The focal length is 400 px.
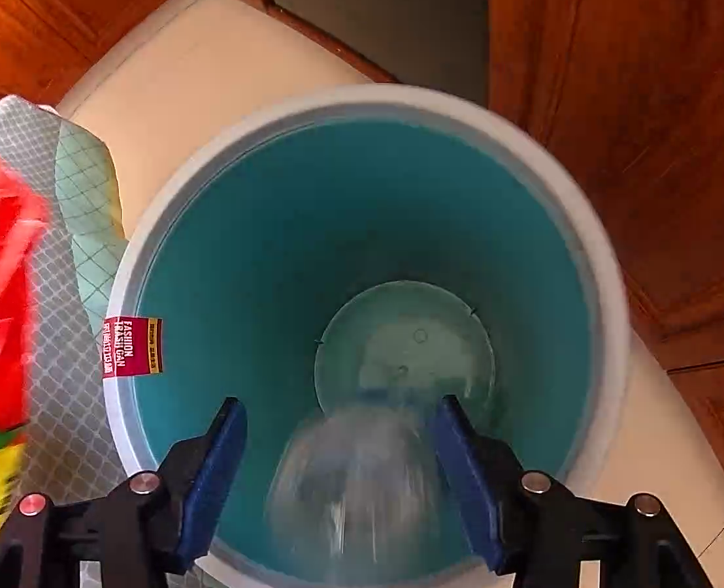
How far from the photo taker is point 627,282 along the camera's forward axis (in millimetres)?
392

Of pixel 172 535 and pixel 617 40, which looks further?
pixel 617 40

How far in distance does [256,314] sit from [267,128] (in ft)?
0.48

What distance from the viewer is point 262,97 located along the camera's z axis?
29.08 inches

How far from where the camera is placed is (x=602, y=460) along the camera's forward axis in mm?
113

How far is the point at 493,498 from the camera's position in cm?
7.2

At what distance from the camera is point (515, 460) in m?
0.08

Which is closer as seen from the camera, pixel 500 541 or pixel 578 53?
pixel 500 541

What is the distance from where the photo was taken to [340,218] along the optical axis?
265 millimetres

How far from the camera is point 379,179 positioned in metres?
0.22

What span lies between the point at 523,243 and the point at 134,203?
0.83 metres

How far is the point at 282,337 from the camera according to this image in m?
0.33

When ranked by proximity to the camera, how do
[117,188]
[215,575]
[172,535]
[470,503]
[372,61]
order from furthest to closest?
[372,61] > [117,188] > [215,575] > [470,503] > [172,535]

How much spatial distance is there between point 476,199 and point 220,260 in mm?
150

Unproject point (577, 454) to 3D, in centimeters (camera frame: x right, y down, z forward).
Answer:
(7.8, 5.6, 12.0)

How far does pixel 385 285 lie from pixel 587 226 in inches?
10.75

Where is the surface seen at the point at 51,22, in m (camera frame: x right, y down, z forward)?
(-0.863, -0.791, 0.676)

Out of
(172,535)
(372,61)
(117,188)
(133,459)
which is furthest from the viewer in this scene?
(372,61)

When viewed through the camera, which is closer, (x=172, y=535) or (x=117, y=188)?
(x=172, y=535)

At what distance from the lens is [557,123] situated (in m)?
0.32

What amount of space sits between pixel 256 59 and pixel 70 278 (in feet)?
2.42

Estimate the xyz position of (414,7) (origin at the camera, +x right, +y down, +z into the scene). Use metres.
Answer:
(0.061, -0.310, 0.352)

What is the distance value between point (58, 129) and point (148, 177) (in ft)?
1.43
